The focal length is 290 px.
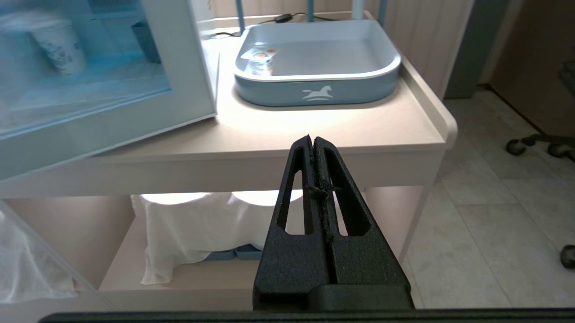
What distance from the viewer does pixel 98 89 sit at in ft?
1.786

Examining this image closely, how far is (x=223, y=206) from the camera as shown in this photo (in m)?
0.740

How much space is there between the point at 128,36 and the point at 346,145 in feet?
1.792

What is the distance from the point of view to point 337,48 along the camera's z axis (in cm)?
76.5

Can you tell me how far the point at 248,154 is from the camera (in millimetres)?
472

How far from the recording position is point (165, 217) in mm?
755

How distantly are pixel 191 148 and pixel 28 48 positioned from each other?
0.388m

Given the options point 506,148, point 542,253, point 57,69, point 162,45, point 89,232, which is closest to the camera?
point 162,45

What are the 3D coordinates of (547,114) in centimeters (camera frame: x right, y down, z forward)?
(159.4, -31.2, 180.6)

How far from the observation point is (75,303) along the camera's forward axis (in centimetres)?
85.4

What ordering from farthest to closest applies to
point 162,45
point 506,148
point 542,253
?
point 506,148 → point 542,253 → point 162,45

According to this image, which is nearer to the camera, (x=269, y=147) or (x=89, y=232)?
(x=269, y=147)

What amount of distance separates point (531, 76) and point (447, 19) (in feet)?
4.586

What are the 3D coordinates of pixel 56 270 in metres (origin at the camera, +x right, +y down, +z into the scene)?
(-0.647, 0.296, 0.819)

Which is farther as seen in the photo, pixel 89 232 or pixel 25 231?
pixel 89 232

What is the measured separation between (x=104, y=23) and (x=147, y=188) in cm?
38.3

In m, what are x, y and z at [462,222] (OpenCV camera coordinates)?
(0.821, 0.276, 1.391)

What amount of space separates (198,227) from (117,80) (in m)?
0.398

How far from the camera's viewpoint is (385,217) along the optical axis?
2.533ft

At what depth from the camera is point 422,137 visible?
1.546 ft

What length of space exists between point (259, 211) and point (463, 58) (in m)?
2.016

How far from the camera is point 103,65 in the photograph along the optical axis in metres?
0.619
